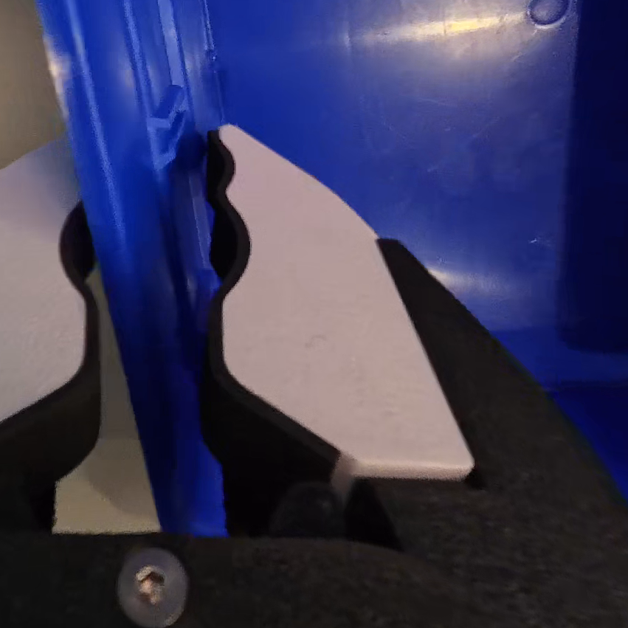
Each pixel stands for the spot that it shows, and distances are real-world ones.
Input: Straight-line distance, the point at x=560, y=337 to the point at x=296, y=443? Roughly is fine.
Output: approx. 0.17 m
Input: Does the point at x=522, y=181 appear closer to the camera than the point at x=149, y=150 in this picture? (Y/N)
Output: N
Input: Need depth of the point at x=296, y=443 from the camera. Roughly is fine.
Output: approx. 0.07 m
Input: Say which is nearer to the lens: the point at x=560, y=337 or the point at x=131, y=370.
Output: the point at x=131, y=370
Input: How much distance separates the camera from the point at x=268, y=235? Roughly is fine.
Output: approx. 0.10 m
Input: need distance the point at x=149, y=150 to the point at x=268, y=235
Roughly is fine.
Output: approx. 0.03 m
